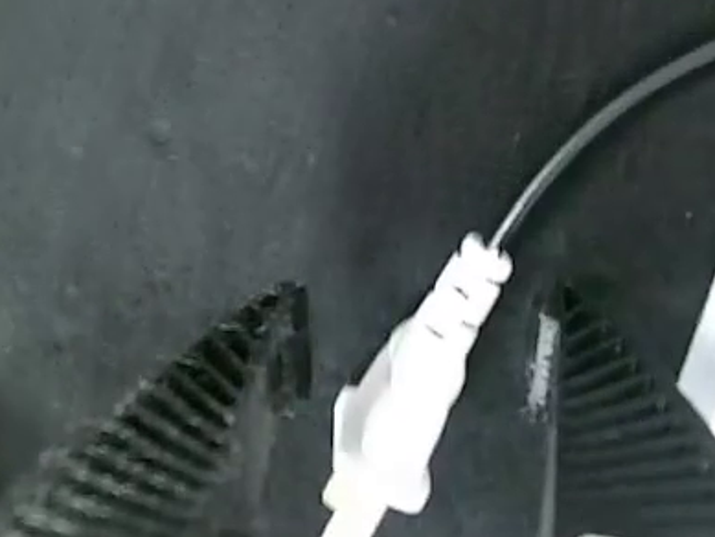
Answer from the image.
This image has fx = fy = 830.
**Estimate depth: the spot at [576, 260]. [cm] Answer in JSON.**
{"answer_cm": 12.9}

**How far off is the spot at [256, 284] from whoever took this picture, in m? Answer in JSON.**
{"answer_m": 0.140}

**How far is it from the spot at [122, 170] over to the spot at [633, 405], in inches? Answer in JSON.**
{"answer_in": 3.3}

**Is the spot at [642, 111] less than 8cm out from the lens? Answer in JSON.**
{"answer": false}

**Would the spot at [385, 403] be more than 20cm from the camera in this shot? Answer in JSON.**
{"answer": false}

